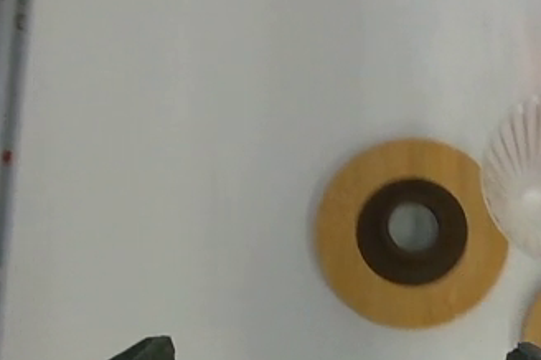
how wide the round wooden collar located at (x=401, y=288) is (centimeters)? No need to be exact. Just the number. 11
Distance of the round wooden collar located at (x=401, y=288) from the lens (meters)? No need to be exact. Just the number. 0.40
